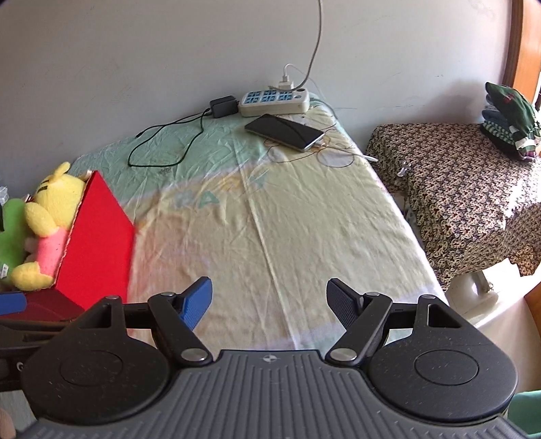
<question>How far do you reckon the point at column 61, row 310 is from the point at column 459, row 92?
a. 197.9 inches
b. 47.3 inches
c. 96.8 inches</question>
<answer>b</answer>
<question>Can you tell how far the point at column 459, row 92 is from the camera?
a. 26.4 inches
b. 9.7 inches
c. 5.9 inches
d. 16.0 inches</question>
<answer>a</answer>
<question>Guess how far the point at column 243, row 288 is from the lens.
a. 5.5 inches
b. 2.6 inches
c. 1.2 inches
d. 11.6 inches</question>
<answer>d</answer>
